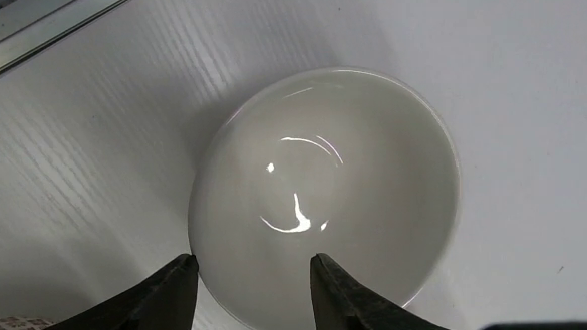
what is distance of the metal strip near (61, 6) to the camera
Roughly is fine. 17cm
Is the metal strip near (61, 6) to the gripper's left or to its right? Left
